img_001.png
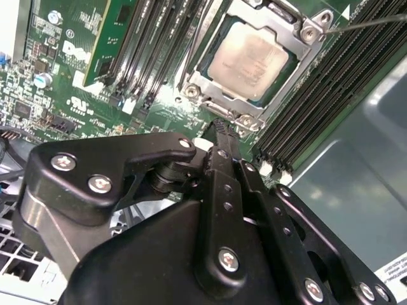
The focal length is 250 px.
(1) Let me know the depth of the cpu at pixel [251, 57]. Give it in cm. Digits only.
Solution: 16.3
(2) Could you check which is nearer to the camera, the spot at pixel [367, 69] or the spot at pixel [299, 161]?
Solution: spot at pixel [367, 69]
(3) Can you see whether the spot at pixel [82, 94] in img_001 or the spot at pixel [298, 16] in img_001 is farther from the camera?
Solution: spot at pixel [82, 94] in img_001
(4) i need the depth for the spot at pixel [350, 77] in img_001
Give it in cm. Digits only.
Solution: 17.4
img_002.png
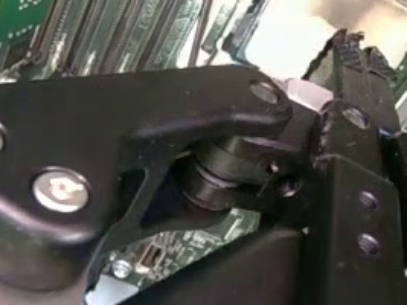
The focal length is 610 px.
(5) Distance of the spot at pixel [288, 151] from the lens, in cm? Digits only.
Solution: 11.0
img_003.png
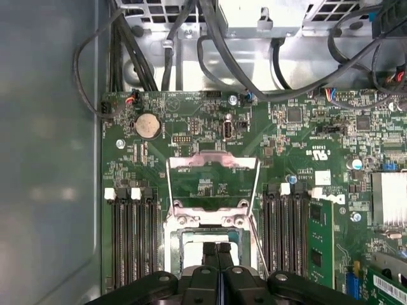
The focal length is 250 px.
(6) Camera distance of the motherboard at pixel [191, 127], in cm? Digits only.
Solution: 21.2
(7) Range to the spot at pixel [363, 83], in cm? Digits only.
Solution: 22.4
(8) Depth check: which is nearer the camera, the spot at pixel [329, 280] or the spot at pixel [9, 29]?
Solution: spot at pixel [9, 29]
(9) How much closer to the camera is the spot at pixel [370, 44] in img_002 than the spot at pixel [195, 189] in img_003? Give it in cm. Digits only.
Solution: 3.6
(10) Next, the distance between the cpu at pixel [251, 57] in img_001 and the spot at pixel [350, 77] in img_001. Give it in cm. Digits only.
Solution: 7.3
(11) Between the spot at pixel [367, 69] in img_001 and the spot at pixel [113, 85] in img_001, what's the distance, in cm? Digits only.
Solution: 17.7
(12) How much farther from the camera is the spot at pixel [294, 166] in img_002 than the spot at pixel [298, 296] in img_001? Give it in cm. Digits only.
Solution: 5.0
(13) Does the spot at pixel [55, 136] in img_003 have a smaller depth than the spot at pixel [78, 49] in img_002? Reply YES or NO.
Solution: YES
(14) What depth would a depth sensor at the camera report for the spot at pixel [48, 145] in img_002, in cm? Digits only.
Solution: 7.8
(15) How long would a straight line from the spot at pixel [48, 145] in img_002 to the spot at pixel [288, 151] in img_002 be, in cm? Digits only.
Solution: 4.7
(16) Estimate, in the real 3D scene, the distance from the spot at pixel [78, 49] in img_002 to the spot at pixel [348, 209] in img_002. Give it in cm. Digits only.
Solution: 13.1
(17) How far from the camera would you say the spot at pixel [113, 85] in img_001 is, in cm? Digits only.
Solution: 17.8
